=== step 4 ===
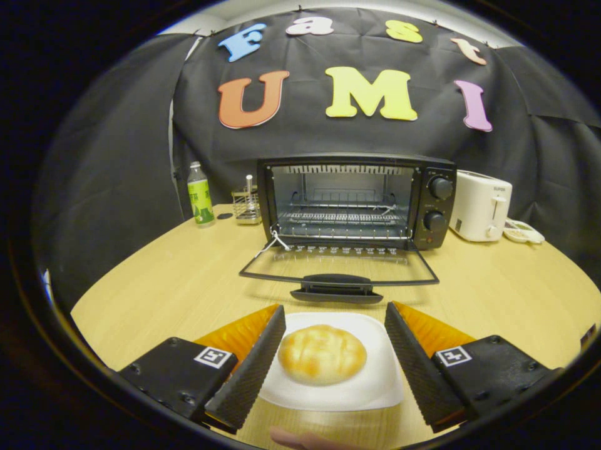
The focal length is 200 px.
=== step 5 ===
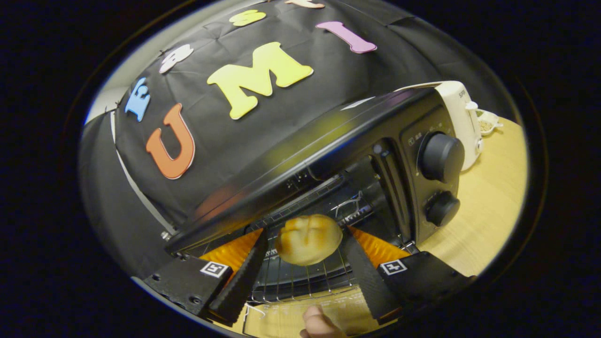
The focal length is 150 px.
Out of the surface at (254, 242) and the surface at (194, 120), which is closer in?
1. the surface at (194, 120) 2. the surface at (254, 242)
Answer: 2. the surface at (254, 242)
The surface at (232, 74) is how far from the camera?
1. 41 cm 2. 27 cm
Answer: 1. 41 cm
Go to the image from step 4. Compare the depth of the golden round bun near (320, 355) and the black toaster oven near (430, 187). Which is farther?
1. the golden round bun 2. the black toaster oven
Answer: 2. the black toaster oven
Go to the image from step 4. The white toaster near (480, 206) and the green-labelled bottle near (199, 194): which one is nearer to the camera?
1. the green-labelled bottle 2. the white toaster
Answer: 2. the white toaster
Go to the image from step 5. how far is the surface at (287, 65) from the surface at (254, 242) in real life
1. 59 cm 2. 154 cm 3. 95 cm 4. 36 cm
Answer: 1. 59 cm
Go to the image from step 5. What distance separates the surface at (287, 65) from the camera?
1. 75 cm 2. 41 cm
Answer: 2. 41 cm
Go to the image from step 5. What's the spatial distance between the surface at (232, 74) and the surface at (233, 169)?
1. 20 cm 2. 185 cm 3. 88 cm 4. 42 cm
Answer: 4. 42 cm
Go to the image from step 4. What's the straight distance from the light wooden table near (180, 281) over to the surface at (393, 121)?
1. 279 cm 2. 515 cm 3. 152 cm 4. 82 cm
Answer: 4. 82 cm
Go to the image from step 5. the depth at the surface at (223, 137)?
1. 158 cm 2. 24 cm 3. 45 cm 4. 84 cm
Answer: 3. 45 cm
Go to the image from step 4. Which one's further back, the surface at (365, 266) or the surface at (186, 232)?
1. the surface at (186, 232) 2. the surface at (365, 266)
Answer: 1. the surface at (186, 232)
